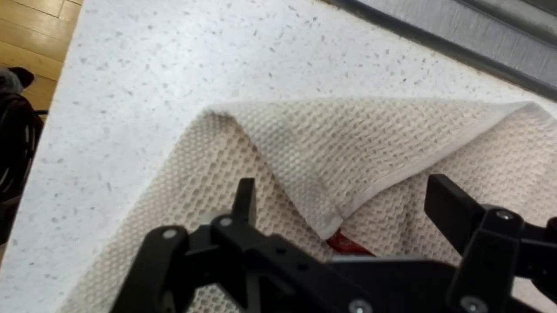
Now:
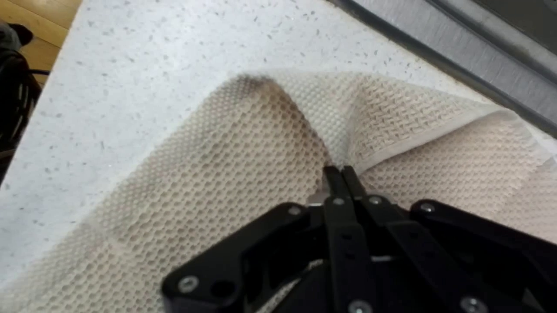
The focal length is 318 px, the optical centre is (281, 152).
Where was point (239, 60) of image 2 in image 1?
[243, 78]
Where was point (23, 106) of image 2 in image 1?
[31, 148]
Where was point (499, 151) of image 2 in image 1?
[536, 141]
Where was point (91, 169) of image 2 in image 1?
[100, 213]
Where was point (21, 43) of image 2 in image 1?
[23, 86]
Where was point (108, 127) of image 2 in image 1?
[113, 166]
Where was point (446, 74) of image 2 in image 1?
[466, 66]
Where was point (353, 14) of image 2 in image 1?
[358, 15]
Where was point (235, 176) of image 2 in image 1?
hidden
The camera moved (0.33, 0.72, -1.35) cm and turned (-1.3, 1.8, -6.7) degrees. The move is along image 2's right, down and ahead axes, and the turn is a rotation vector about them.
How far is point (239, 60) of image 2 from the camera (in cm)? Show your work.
Match in image 1: (243, 78)
Lens distortion: small
Corrected for the turn = (243, 78) rotated by (1.3, -1.8, 6.7) degrees = (242, 66)
Shift in y = 66 - 60 = 6 px, too small to triangulate
Estimated depth ~ 18.1 cm
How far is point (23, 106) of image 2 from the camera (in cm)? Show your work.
Match in image 1: (31, 148)
Lens distortion: small
Corrected for the turn = (31, 148) rotated by (1.3, -1.8, 6.7) degrees = (17, 110)
Shift in x = 17 - 23 = -6 px, too small to triangulate
Estimated depth ~ 39.8 cm
